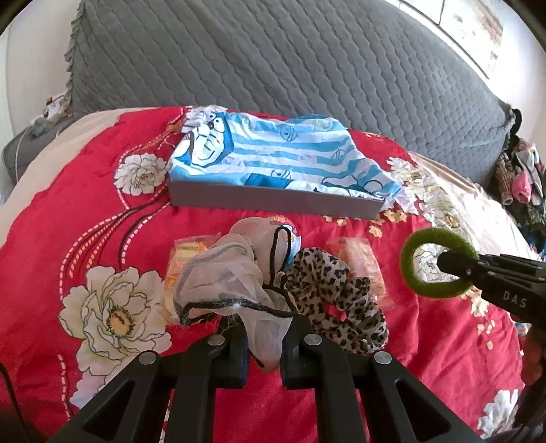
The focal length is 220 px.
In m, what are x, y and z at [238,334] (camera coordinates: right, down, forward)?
(-0.014, 0.045, 0.081)

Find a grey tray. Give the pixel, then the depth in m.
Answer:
[270,200], 0.282 m

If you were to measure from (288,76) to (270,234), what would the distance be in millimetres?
618

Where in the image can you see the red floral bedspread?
(89, 225)

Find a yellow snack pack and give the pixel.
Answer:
(183, 258)

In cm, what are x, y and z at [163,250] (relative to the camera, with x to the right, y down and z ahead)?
(-11.9, 3.0, 22.4)

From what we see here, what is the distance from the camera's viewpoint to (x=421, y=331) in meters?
0.191

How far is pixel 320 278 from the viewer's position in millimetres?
177

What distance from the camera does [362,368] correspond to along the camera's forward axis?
2.49 inches

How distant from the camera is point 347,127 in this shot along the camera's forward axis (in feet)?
2.220

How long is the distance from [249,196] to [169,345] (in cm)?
19.1

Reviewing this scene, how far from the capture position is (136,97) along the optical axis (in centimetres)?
51.0

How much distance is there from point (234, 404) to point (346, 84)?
0.786 m

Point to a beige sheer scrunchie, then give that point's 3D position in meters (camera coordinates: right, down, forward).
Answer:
[227, 280], at (-0.019, 0.024, 0.090)

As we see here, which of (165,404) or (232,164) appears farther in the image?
(232,164)

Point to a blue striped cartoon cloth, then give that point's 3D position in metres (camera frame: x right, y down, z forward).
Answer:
(278, 157), at (0.009, -0.116, 0.391)

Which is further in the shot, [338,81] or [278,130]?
[338,81]

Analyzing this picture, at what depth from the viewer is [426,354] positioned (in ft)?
0.537

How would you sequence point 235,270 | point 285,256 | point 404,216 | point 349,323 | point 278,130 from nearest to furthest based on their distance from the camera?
1. point 235,270
2. point 285,256
3. point 349,323
4. point 404,216
5. point 278,130

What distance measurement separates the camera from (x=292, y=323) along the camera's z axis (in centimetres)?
9.0

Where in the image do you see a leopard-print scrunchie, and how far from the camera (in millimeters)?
(336,298), 164 millimeters

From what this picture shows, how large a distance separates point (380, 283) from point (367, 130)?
2.142 ft

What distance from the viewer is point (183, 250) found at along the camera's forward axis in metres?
0.200
